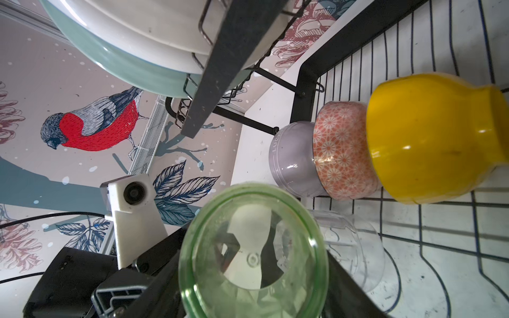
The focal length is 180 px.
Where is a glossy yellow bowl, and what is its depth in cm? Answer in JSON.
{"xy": [437, 123], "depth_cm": 12.1}
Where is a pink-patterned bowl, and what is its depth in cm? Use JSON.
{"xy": [347, 175], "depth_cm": 17.8}
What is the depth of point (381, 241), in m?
0.206
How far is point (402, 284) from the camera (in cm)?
18.8
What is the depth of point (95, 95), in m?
0.665
